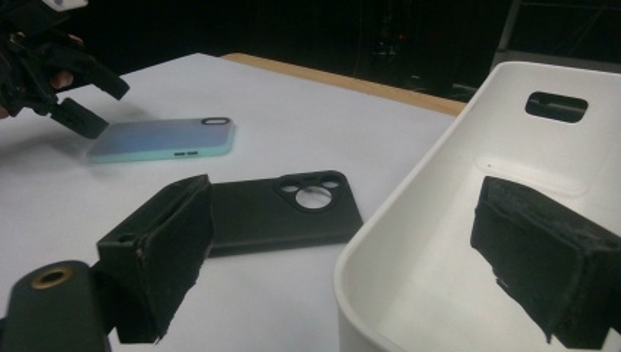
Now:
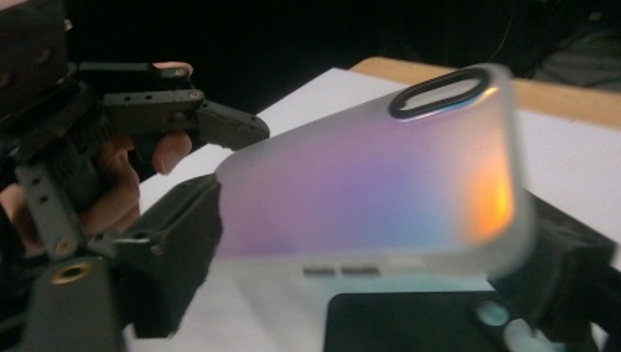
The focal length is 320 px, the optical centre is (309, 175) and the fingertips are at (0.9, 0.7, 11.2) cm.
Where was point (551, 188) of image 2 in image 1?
[361, 133]
